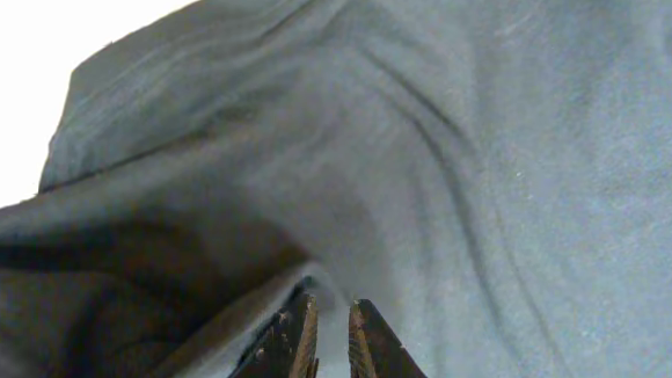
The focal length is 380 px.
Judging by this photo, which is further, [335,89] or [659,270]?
[659,270]

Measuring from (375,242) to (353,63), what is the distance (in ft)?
0.284

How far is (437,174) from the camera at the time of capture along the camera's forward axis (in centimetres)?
18.9

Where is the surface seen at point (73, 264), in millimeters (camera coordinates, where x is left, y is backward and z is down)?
(113, -162, 33)

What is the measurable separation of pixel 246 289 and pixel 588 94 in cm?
20.3

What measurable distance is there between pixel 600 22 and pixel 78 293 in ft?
0.931

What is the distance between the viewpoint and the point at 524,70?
18.8 centimetres

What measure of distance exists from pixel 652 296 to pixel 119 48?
322 mm

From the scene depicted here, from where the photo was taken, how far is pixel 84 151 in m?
0.152

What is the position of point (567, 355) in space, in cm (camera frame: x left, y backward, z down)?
(-14.0, -22.7, 10.1)

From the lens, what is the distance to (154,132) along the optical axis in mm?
157

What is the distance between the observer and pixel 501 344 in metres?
0.215

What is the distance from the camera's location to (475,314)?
0.682 ft

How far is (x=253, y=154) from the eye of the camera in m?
0.167

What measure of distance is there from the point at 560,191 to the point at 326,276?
13.6 cm

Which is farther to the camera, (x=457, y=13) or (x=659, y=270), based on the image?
(x=659, y=270)

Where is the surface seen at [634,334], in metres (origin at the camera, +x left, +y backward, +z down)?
(-0.188, -0.236, 0.092)

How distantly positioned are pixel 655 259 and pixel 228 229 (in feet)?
0.828

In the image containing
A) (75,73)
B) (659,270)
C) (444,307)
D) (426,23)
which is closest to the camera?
(75,73)

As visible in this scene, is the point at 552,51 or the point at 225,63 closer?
the point at 225,63

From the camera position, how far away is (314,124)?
0.564ft

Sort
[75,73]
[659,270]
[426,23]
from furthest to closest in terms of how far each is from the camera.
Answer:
1. [659,270]
2. [426,23]
3. [75,73]

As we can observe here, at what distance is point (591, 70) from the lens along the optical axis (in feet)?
0.644
